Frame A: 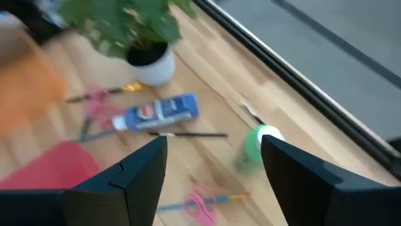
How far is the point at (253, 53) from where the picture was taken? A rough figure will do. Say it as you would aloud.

Four hundred seventy-four millimetres.

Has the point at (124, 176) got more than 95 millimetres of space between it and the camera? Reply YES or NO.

NO.

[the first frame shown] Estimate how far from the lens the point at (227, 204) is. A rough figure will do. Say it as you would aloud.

Three hundred fifty-one millimetres.

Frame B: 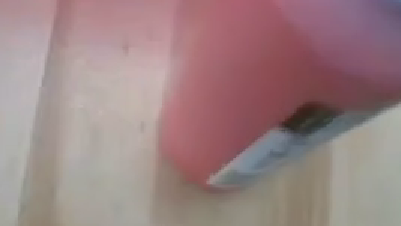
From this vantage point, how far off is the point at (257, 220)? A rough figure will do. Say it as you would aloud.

Two hundred three millimetres.

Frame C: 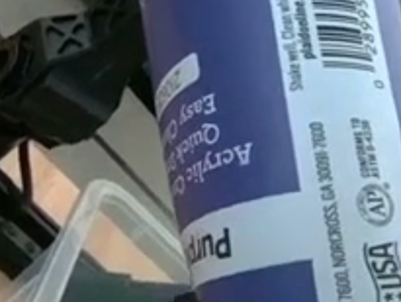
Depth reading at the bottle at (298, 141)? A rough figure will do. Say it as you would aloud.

Eighty-eight millimetres.

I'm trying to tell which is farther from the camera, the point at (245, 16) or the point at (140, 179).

The point at (140, 179).

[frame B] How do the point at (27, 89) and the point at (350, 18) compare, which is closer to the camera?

The point at (350, 18).

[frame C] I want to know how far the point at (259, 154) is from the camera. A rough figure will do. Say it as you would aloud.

Eighty-nine millimetres.

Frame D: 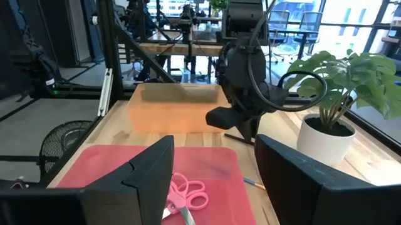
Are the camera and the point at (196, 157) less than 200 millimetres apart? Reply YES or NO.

NO.

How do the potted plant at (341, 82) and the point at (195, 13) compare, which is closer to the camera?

The potted plant at (341, 82).

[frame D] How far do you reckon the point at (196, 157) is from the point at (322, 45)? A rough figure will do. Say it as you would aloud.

Four thousand eight hundred forty-five millimetres.

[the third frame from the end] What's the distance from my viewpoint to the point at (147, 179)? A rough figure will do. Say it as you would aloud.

One hundred ninety-nine millimetres.

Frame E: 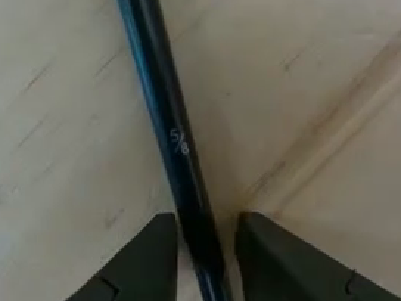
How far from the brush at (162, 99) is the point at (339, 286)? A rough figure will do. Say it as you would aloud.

Forty-eight millimetres.

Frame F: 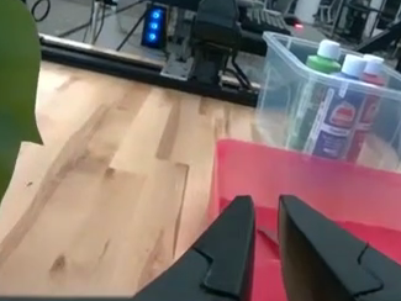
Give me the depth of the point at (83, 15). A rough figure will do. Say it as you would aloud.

Four thousand eight hundred fifty-one millimetres.

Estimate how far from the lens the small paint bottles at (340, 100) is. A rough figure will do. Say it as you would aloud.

Four hundred twenty-eight millimetres.

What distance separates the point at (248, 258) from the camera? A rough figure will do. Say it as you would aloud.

Seventy-four millimetres.

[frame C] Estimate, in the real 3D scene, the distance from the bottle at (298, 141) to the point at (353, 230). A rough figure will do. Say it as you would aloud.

Fourteen millimetres.

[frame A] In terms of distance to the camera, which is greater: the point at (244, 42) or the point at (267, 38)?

The point at (267, 38).

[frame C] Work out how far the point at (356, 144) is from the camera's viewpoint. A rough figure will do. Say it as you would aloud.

Eighty-eight millimetres.

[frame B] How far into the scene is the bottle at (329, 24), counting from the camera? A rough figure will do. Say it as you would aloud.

Seventy-nine millimetres.

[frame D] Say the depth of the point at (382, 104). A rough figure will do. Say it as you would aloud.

Three hundred sixteen millimetres.

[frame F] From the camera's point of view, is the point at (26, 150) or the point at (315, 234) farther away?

The point at (26, 150).

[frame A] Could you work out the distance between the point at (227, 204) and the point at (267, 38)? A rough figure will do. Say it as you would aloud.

One thousand five hundred seventeen millimetres.

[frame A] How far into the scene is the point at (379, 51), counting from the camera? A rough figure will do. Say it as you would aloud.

One thousand four hundred seventy millimetres.

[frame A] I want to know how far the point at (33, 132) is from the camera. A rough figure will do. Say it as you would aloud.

Four hundred twenty-eight millimetres.

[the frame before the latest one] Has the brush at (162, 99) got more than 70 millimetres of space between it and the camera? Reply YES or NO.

YES.

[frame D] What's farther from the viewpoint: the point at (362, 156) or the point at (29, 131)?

The point at (29, 131).

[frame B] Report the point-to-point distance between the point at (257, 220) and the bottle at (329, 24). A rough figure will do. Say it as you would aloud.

One hundred thirty-eight millimetres.

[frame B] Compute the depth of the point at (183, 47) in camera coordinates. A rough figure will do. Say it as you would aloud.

Two hundred seventeen millimetres.

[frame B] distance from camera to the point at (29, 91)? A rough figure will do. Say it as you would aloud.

One hundred ninety-nine millimetres.

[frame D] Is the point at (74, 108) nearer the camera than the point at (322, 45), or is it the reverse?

The point at (74, 108).

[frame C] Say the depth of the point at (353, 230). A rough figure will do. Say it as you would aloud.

Eighty-four millimetres.

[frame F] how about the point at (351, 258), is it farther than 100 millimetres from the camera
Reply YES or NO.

NO.

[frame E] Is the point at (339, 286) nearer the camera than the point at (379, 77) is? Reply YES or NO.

YES.

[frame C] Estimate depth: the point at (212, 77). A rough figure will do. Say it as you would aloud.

Ninety-five millimetres.

